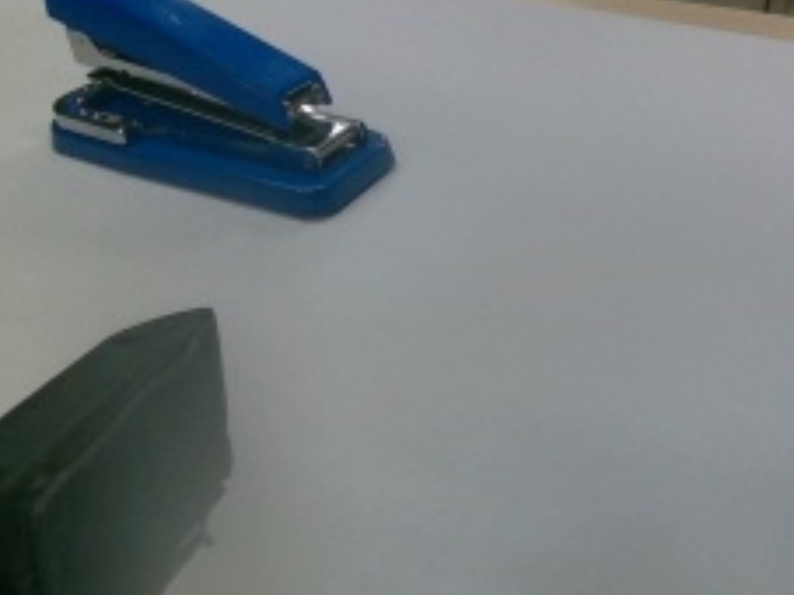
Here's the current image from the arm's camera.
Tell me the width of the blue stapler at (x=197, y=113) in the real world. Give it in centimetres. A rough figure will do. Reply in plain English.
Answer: The blue stapler at (x=197, y=113) is roughly 6cm across.
